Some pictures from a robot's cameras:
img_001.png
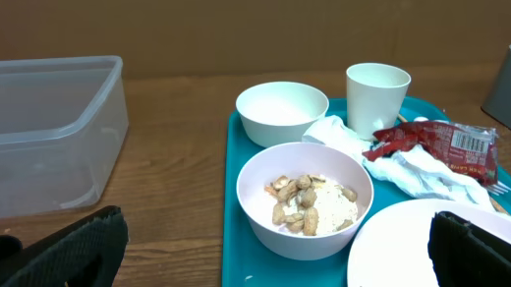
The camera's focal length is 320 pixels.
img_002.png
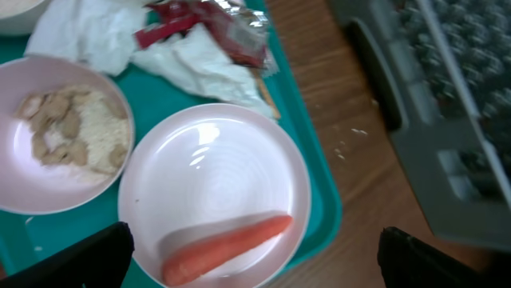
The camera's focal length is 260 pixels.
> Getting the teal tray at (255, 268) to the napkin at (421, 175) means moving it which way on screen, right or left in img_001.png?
right
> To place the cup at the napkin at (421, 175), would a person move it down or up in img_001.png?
down
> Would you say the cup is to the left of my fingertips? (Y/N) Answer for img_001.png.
N
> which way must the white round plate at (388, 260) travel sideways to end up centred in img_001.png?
left
